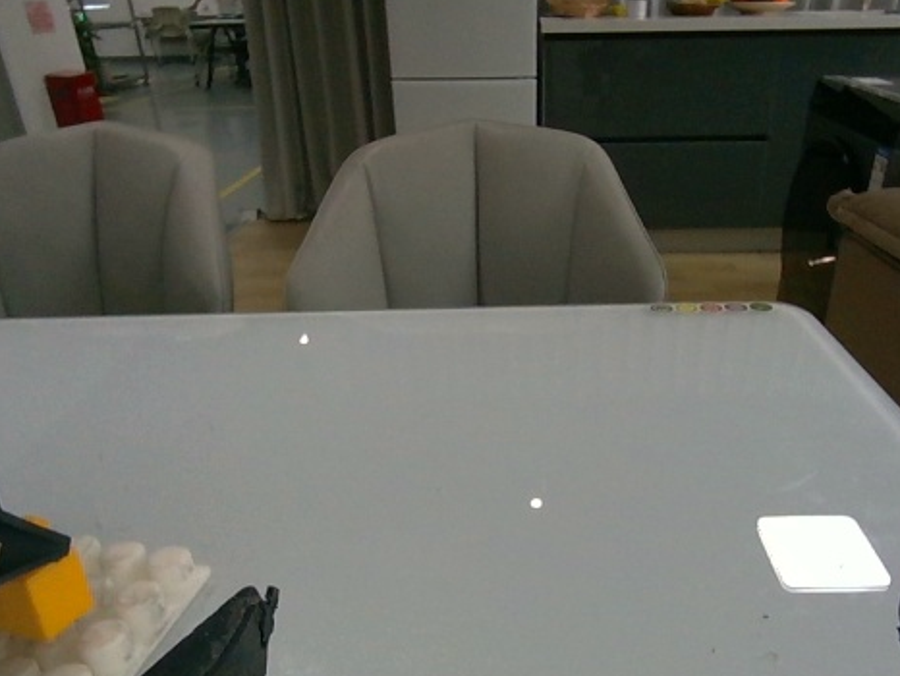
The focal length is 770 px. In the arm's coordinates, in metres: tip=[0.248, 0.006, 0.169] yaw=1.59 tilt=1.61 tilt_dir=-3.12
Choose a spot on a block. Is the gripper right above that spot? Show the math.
Block: pixel (31, 595)
Going straight down, the gripper lands: below the image
Error right in the image: about -0.242 m
Error up in the image: about 0.217 m
Image right, in the arm's axes = (cos(yaw), sin(yaw)) = (cos(1.59), sin(1.59)) = (-0.019, 1.000)
Image up, in the arm's axes = (-sin(yaw), cos(yaw)) = (-1.000, -0.019)
Move = error right * image right + error up * image up = -0.242 * (-0.019, 1.000) + 0.217 * (-1.000, -0.019) = (-0.212, -0.246) m
New position = tip + move = (0.248, 0.006) + (-0.212, -0.246) = (0.036, -0.240) m
Length of the move = sqrt((-0.212)^2 + (-0.246)^2) = 0.325 m
Lined up (within 0.02 m)? 0.325 >= 0.02, so no
